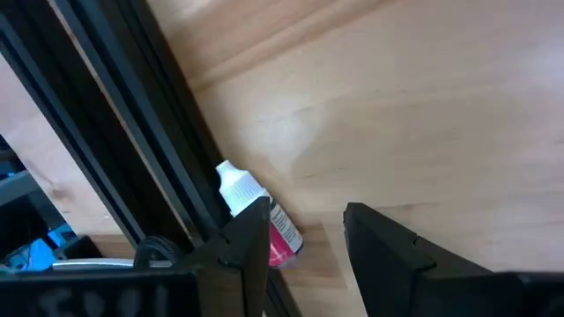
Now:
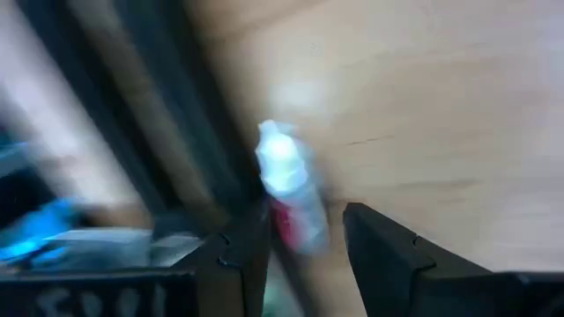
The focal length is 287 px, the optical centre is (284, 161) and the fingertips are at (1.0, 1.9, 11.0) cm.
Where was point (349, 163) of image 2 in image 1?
[309, 194]
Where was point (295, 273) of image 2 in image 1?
[274, 289]
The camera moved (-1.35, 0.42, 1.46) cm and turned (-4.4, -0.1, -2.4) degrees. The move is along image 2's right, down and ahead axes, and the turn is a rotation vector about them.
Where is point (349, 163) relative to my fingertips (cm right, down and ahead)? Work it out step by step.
Match in image 1: (309, 194)
Lens distortion: small
Corrected for the turn = (309, 194) rotated by (4.4, 0.1, 2.4) degrees = (308, 173)
Shift in x = 308 - 349 = -41 px
Pixels from centre = 308 - 284 = 24 px
Depth = (focal length · move right - pixels from centre · move ahead) / shift = (287 · (-1.35) - 24 · 1.46) / (-41) = (-387.45 - 35.04) / (-41) = -422.49 / (-41) = 10.3 cm
Right of the camera = (x - centre x) · depth / focal length = (349 - 284) · 10.3 / 287 = 2.3 cm
Down from the camera = (y - centre y) · depth / focal length = (163 - 161) · 10.3 / 287 = 0.1 cm
From the fingertips = (right, down, depth) - fingertips = (2.3, 0.1, 10.3) - (1.0, 1.9, 11.0) = (1.3, -1.8, -0.7) cm
Between the fingers? no
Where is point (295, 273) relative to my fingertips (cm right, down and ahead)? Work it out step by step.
Match in image 1: (274, 289)
Lens distortion: small
Corrected for the turn = (274, 289) rotated by (4.4, 0.1, 2.4) degrees = (270, 263)
Shift in x = 270 - 295 = -25 px
Pixels from centre = 270 - 284 = -14 px
Depth = (focal length · move right - pixels from centre · move ahead) / shift = (287 · (-1.35) - (-14) · 1.46) / (-25) = (-387.45 - (-20.44)) / (-25) = -367.01 / (-25) = 14.7 cm
Right of the camera = (x - centre x) · depth / focal length = (295 - 284) · 14.7 / 287 = 0.6 cm
Down from the camera = (y - centre y) · depth / focal length = (273 - 161) · 14.7 / 287 = 5.7 cm
From the fingertips = (right, down, depth) - fingertips = (0.6, 5.7, 14.7) - (1.0, 1.9, 11.0) = (-0.4, 3.8, 3.7) cm
Between the fingers? no
